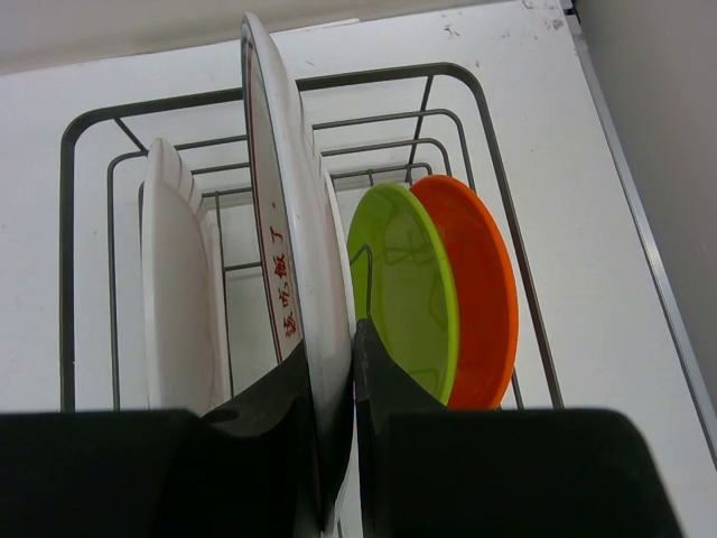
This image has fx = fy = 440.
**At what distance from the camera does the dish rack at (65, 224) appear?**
0.242m

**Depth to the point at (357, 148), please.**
0.366m

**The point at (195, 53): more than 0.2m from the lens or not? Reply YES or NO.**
YES

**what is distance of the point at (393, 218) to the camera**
0.248m

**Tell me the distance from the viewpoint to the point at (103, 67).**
0.391m

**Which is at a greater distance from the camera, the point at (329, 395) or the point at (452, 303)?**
The point at (452, 303)

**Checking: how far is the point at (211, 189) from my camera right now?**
0.365m

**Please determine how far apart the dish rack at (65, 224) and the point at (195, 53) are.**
0.229m

